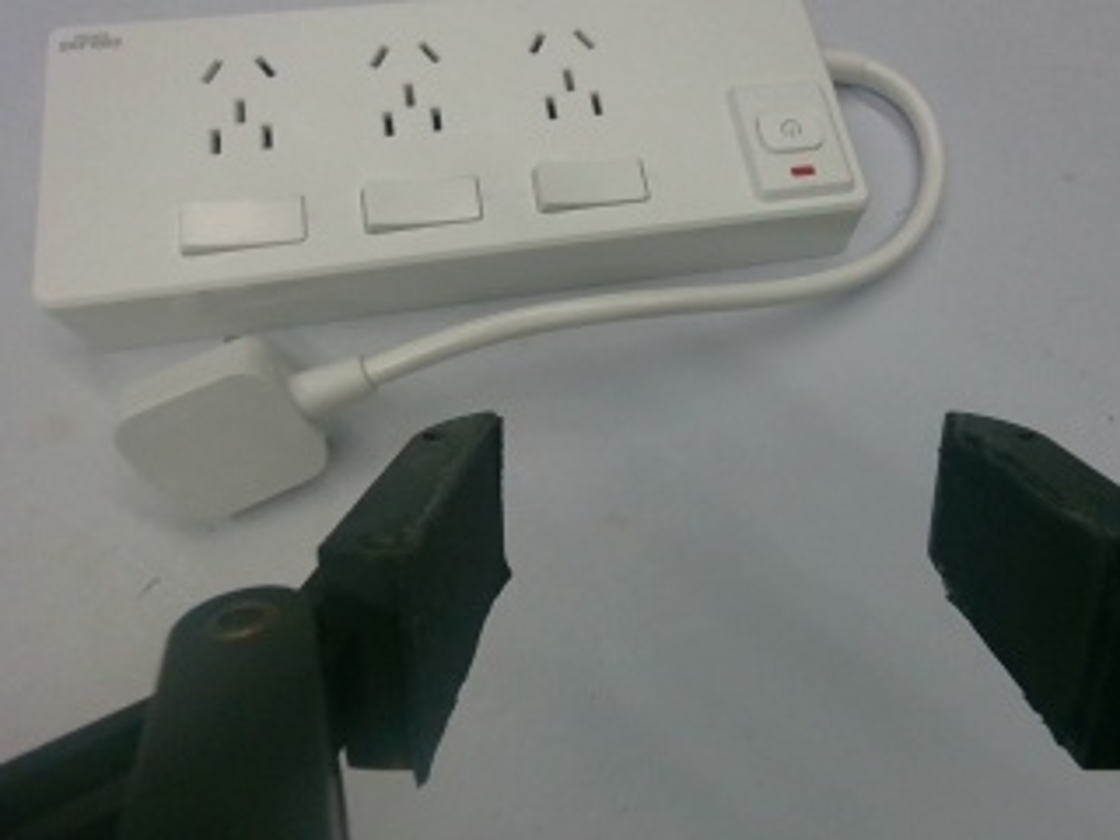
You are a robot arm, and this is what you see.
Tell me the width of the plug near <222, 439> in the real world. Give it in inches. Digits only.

1.4

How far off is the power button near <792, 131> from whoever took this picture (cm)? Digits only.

20.9

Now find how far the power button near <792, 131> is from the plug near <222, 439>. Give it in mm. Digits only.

164

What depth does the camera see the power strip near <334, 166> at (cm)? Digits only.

19.7

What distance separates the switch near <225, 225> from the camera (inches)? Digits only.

7.4

